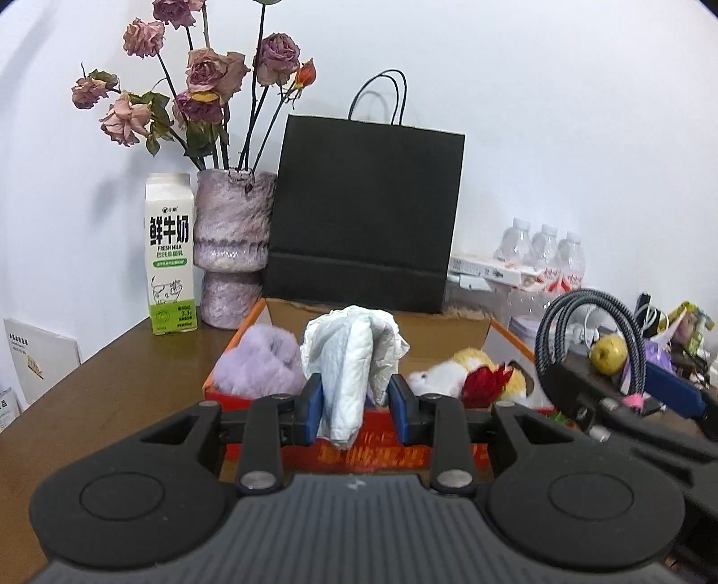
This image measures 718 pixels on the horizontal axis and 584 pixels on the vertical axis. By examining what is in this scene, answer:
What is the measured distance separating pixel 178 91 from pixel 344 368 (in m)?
0.64

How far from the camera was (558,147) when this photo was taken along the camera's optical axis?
0.51 metres

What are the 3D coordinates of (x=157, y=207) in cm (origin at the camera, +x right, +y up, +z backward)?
(-27.1, 12.4, -38.4)

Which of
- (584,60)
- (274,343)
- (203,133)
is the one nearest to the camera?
(274,343)

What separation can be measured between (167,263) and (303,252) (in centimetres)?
19.7

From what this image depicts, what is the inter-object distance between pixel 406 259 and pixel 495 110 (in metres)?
0.34

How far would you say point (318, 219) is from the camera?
447 mm

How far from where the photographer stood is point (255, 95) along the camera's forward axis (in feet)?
1.16

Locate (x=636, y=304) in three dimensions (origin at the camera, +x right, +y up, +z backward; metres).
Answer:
(0.666, -0.013, -0.595)

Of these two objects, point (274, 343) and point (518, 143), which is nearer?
point (274, 343)

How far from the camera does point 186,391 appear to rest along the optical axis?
32.2cm

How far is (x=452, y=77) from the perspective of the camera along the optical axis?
47.9cm

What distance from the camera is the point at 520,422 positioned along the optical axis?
0.09m

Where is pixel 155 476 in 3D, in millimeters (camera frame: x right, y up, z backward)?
(-42, -36, -53)

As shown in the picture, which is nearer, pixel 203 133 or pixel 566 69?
pixel 203 133

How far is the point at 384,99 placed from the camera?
49.4 centimetres

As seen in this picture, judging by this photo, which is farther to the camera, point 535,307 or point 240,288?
point 535,307

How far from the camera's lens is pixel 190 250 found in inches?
16.99

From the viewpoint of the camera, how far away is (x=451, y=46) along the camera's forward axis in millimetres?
459

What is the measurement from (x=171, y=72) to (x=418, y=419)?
70.8 centimetres

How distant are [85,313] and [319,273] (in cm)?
61.2

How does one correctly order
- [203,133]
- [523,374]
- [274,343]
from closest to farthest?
[274,343] → [523,374] → [203,133]

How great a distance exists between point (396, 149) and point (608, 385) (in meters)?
0.50
